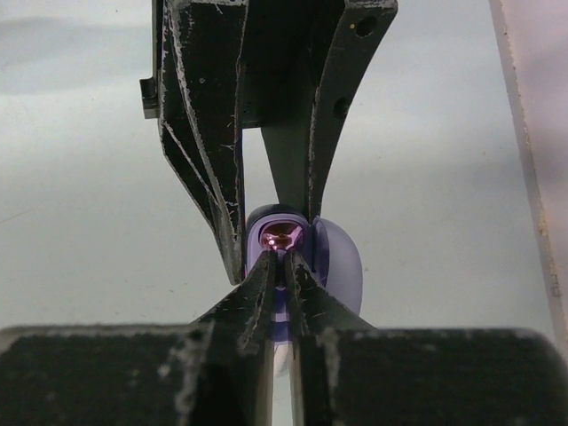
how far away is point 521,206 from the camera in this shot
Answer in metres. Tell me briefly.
Relative to the camera, point 521,206 sits at a depth of 0.521 m.
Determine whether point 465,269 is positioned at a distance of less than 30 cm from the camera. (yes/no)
no
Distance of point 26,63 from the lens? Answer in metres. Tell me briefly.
From where the picture was taken, point 26,63 is about 0.447 m away.
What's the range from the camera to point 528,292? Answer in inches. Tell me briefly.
From the viewpoint of this photo, point 528,292 is 19.8 in away.
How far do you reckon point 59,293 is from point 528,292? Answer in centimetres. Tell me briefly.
Going straight from point 59,293 to point 528,292 covers 58.0 cm.
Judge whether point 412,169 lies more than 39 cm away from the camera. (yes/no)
yes
